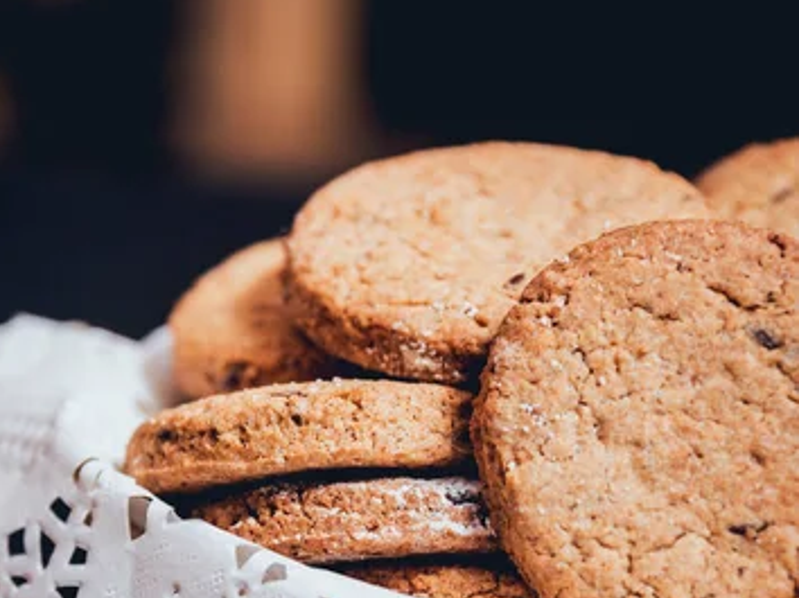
How far away from the viewer does the cookie at (454, 244) sit in centimetres?
33.6 cm
Checking: how far is the spot at (610, 280) from my camera right now in centimetres?
30.5 cm
Depth to the spot at (344, 210), please. (Unit: centimetres)
34.8 cm
Can you estimate how far the cookie at (454, 244) is from the spot at (344, 210) in centimetres?
2.1 cm
Find the depth of the spot at (330, 294). (Unit: centimetres)
32.6 cm
Please tell me the depth of the spot at (134, 522) as seen from the camera. (Unit: centimetres)
29.7 cm
